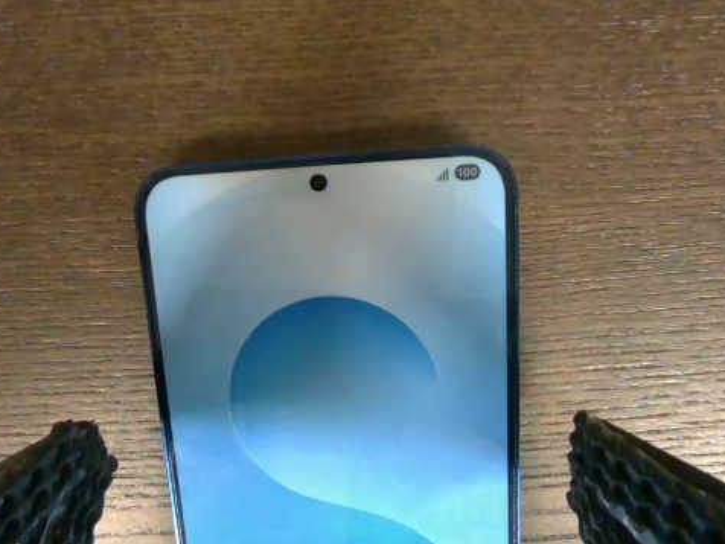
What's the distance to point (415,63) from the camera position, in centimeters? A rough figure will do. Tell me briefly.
Depth: 10 cm.
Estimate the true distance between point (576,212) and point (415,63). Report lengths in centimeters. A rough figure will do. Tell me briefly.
~5 cm
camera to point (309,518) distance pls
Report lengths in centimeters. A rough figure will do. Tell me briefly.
Its depth is about 11 cm.
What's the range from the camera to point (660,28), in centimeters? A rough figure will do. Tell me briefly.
10 cm from the camera.
